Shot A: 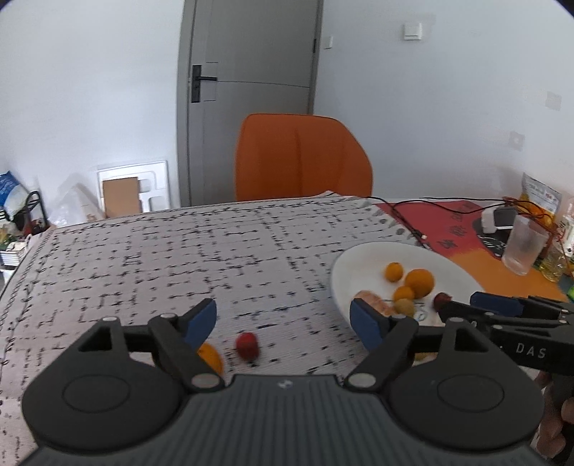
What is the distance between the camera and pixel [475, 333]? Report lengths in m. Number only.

0.073

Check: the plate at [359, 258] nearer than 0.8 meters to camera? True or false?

True

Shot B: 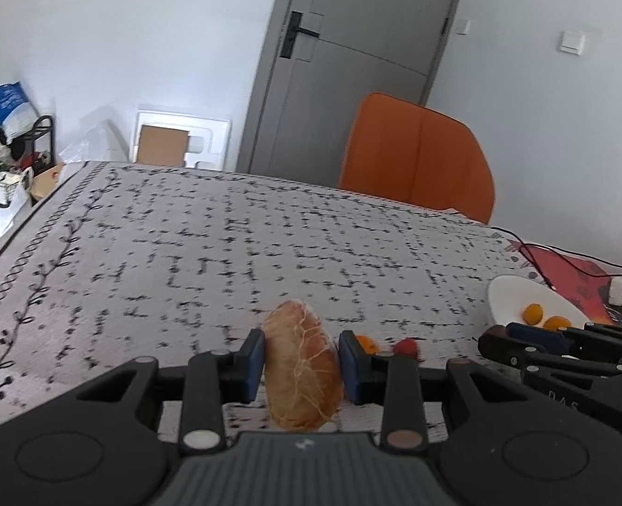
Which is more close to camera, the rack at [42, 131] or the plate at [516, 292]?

plate

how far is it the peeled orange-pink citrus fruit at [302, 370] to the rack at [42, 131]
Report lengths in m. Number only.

1.809

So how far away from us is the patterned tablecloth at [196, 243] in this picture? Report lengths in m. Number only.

0.310

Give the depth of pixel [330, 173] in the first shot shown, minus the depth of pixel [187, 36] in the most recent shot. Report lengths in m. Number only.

-0.442

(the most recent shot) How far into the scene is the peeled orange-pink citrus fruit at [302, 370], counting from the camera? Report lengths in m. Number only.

0.127

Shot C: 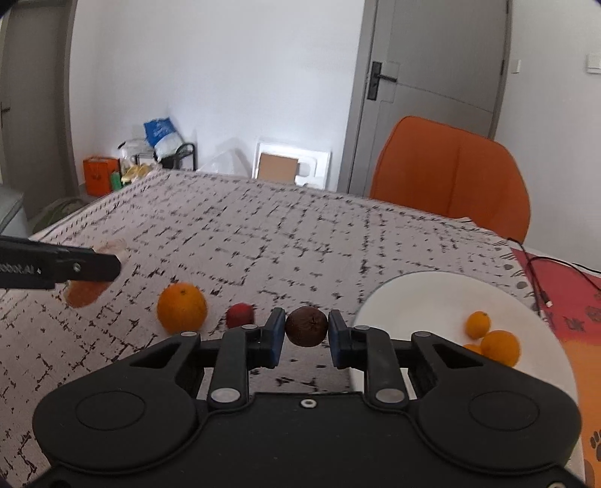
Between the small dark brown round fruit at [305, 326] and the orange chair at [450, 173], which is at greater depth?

orange chair

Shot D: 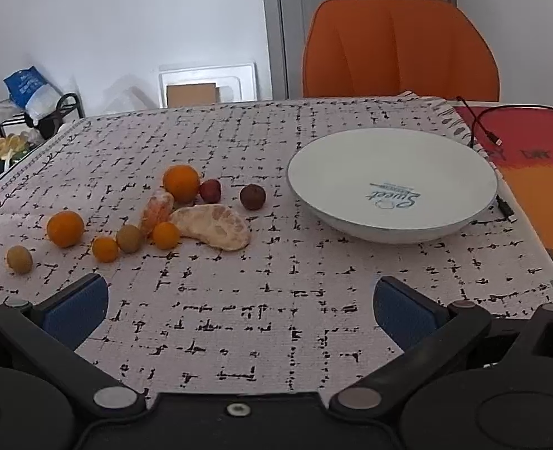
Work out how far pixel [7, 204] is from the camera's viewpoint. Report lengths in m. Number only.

0.451

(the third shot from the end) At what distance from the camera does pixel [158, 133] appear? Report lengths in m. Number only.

1.453

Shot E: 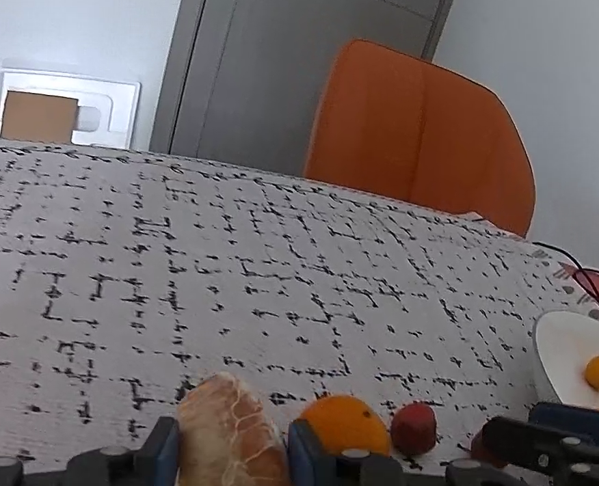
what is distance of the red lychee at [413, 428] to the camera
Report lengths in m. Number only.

0.223

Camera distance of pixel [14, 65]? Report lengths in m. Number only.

1.391

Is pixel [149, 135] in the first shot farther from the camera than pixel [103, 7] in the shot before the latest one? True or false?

False

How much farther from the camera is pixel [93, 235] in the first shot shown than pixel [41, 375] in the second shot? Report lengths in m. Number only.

0.215

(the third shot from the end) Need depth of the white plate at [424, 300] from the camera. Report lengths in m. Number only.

0.232

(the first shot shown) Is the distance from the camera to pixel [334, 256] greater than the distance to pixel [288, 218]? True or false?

False

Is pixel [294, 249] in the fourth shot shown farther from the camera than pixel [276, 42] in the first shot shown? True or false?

False

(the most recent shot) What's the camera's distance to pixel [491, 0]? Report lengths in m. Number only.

1.454

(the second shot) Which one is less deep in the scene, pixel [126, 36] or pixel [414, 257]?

pixel [414, 257]

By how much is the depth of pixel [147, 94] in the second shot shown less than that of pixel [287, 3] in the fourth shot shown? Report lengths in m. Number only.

0.257

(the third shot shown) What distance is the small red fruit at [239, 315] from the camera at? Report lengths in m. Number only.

0.204

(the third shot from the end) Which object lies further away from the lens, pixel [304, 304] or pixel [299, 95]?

pixel [299, 95]

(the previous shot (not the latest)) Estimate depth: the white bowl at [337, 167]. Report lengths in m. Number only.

0.446

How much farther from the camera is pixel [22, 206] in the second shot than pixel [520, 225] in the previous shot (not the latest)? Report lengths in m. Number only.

0.785

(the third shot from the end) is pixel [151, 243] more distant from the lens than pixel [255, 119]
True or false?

False

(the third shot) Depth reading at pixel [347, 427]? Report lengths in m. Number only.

0.047

